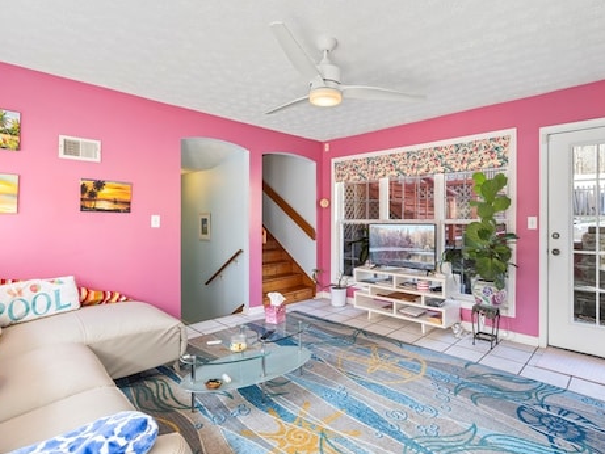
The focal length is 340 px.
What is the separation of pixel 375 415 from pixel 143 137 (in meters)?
3.29

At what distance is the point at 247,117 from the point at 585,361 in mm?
4210

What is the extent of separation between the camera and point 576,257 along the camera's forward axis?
2944 mm

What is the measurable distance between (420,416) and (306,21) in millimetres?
2573

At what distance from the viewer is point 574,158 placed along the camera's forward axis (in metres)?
2.91

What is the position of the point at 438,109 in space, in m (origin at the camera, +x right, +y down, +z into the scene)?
(1.53, -1.31, 3.59)

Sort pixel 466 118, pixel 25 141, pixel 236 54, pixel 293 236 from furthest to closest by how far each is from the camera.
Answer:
pixel 293 236
pixel 466 118
pixel 25 141
pixel 236 54

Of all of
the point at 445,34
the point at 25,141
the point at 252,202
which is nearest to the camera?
the point at 445,34

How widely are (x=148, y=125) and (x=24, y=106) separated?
0.96 metres

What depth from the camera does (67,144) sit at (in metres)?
3.12

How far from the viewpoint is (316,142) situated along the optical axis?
17.1 feet

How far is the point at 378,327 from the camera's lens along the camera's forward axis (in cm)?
384

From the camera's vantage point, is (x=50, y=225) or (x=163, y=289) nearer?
(x=50, y=225)

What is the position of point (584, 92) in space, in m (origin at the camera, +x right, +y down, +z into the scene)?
(2.55, -1.21, 2.80)

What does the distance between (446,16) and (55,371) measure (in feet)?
9.78

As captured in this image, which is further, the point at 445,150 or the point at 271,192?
the point at 271,192

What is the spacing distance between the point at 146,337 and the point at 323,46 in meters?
2.47

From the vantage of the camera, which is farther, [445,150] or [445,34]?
[445,150]

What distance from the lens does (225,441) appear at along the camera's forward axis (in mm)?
1998

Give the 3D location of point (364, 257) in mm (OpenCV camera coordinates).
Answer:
(934, 447, 4919)

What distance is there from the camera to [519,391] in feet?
7.74

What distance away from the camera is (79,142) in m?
3.17

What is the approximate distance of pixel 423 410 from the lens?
2.20 m
